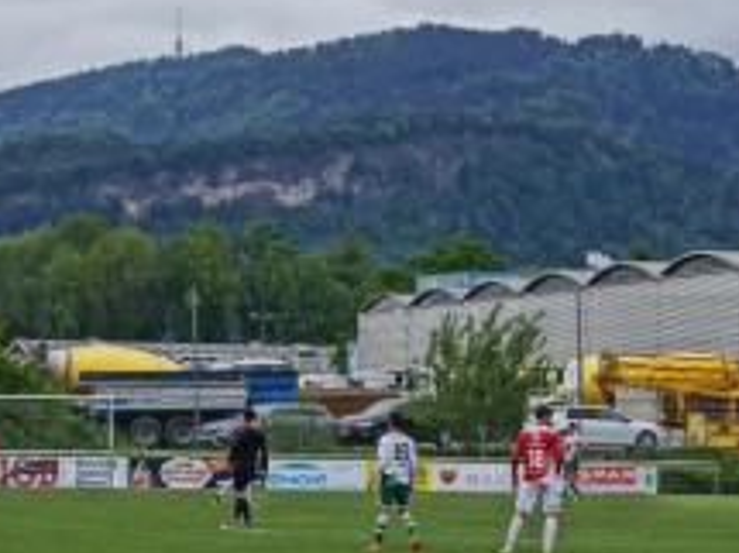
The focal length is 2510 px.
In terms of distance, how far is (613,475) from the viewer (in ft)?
214

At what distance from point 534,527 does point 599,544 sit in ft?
22.6

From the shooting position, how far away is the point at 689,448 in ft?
242

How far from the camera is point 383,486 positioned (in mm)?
36846

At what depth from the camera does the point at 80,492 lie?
61.3 metres

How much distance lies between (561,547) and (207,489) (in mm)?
27483

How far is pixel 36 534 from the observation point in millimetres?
39933

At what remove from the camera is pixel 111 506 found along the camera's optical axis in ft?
172

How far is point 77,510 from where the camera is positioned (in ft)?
165

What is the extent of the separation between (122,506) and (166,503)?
2638mm

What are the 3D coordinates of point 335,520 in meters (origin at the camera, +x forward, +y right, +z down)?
(46.57, -0.64, 4.52)

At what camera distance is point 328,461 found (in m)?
65.6

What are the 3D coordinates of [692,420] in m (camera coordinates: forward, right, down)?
(77.86, 9.95, 4.45)

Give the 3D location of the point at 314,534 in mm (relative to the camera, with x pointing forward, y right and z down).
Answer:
(41022, -901, 4207)

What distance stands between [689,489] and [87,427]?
1941 cm

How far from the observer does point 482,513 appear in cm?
5096
